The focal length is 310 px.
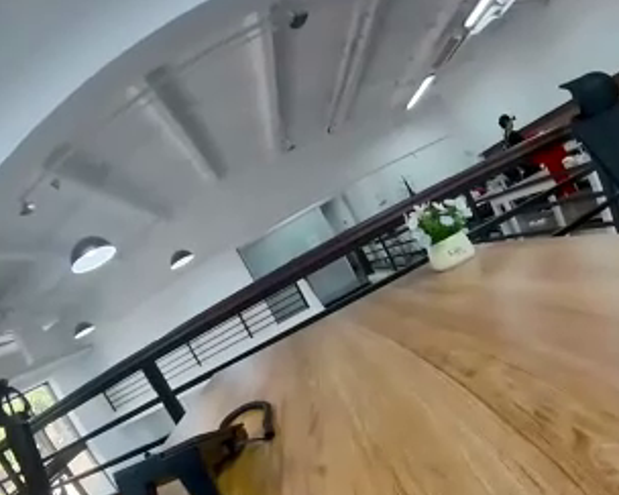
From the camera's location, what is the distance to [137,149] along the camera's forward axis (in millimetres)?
3843

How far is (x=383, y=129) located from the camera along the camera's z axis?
6.454 metres

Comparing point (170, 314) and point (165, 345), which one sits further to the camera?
point (170, 314)

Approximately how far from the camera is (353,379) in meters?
0.462

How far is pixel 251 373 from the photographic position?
2.517ft

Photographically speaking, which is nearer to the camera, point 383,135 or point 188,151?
point 188,151

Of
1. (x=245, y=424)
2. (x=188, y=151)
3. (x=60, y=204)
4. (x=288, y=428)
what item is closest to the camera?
(x=288, y=428)

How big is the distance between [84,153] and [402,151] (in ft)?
18.124

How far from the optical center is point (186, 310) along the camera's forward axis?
5.807 metres

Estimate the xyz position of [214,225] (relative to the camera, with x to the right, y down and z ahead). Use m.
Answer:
(-1.828, -0.496, 6.039)

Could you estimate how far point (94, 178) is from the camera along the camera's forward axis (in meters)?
3.603

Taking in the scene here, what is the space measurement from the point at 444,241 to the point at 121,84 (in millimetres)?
1528

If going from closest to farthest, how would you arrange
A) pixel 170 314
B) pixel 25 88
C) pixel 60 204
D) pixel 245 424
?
1. pixel 245 424
2. pixel 25 88
3. pixel 60 204
4. pixel 170 314

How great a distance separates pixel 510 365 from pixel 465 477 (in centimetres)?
16.3

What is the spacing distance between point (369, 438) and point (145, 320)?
6469 millimetres

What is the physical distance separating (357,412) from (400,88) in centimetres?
669.4

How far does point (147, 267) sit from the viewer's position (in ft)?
18.938

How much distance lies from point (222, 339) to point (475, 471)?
6.585 m

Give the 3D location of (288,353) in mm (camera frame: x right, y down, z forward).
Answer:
(-51, 283, 807)

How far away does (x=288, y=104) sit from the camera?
5.119 meters

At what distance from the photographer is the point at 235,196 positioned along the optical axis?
610.5cm

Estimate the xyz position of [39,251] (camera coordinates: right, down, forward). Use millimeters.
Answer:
(-3889, -219, 3546)

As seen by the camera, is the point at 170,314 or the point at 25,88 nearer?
the point at 25,88
